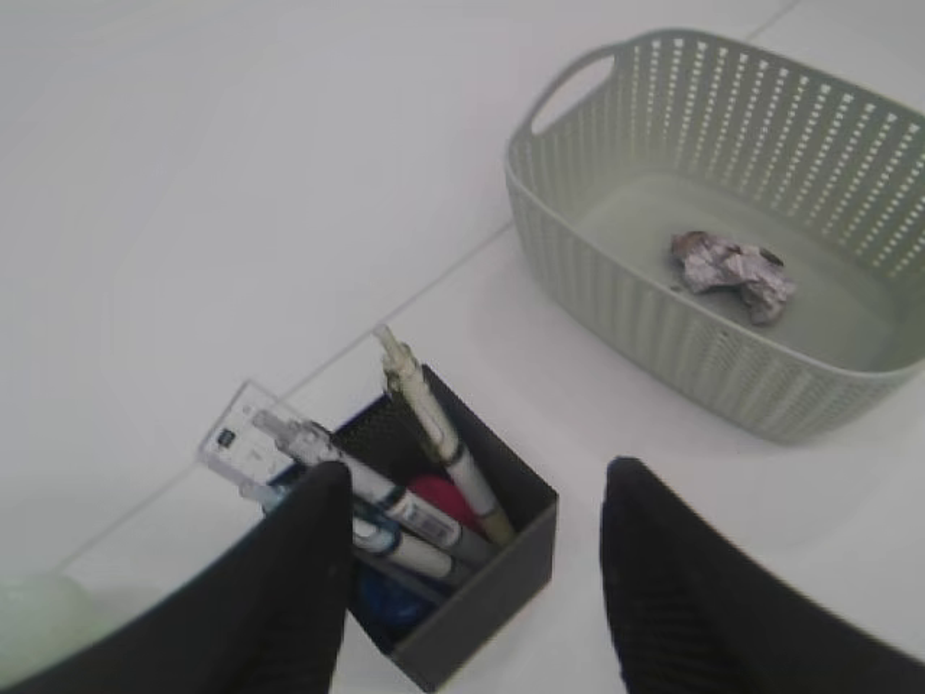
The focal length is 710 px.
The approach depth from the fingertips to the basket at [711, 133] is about 318 mm.
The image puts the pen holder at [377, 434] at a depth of 267 mm.
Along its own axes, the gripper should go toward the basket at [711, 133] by 137 mm to the right and 28 mm up.
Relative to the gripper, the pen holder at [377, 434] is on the left.
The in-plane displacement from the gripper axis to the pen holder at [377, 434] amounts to 36 mm to the left and 62 mm down.
